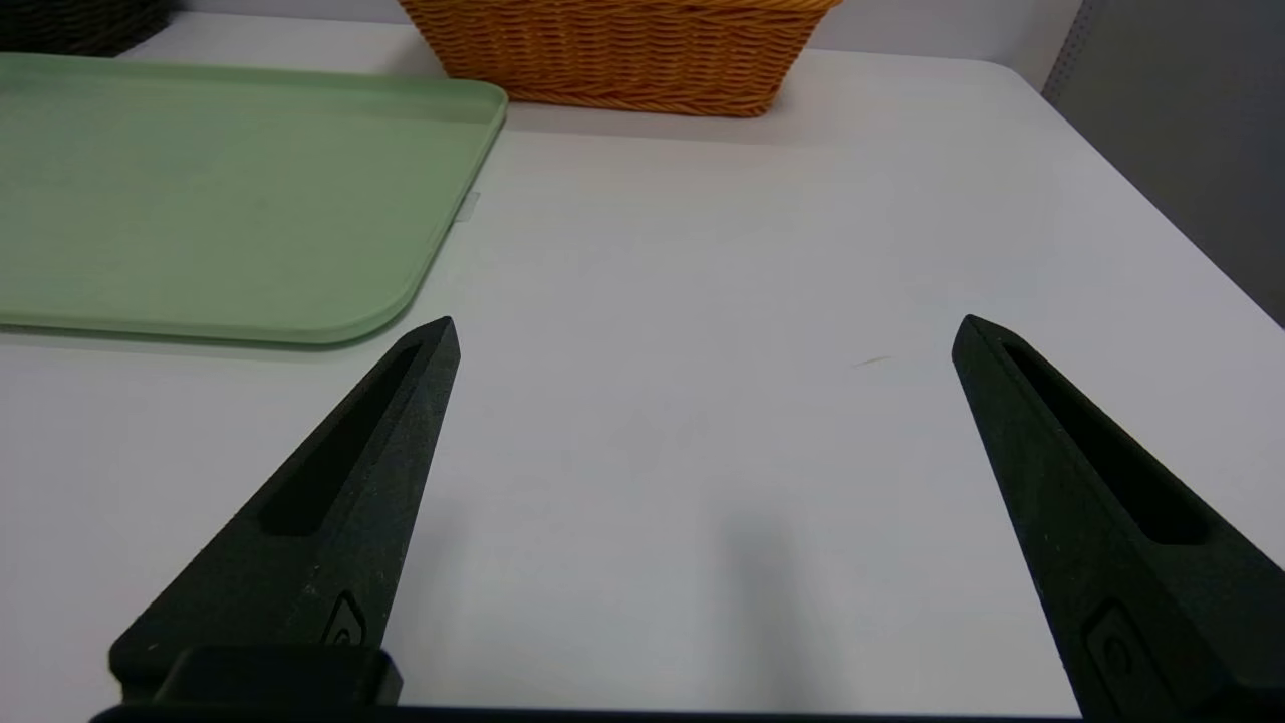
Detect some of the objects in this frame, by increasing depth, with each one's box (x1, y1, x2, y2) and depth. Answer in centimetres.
- green tray: [0, 53, 507, 343]; 33.0 cm
- brown wicker basket: [400, 0, 841, 116]; 40.9 cm

